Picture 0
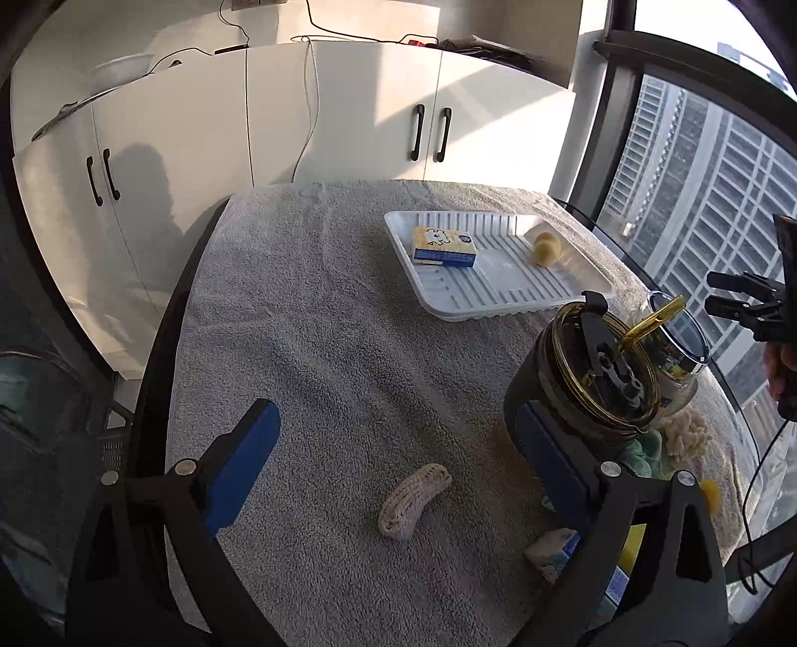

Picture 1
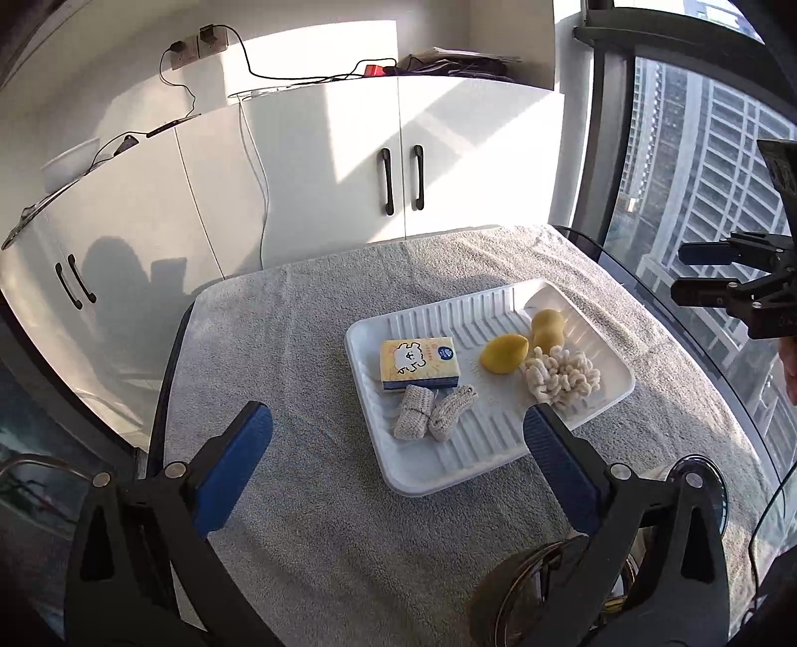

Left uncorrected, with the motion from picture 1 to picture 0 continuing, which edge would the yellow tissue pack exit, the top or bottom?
top
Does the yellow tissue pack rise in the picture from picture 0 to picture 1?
no
